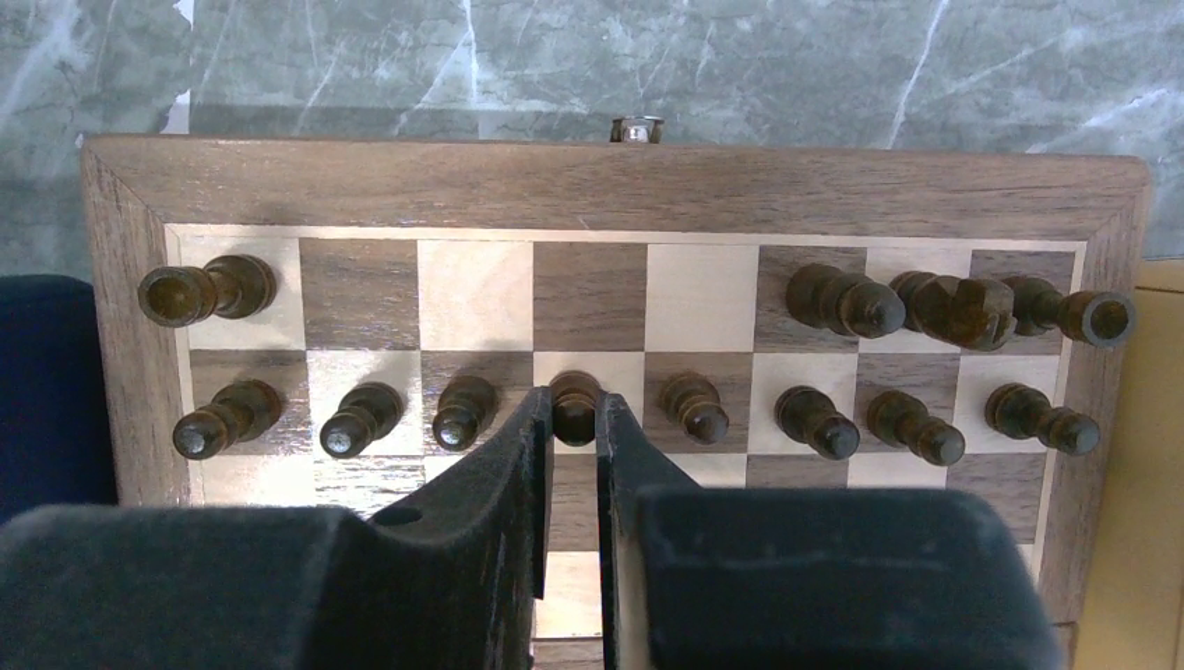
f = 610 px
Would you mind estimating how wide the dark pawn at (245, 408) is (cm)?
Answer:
1.2
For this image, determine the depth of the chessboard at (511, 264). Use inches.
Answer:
6.4
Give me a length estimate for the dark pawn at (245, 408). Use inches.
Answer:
1.1
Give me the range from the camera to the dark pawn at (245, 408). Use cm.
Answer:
15.3
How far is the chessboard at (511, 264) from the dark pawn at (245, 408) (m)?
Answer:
0.077
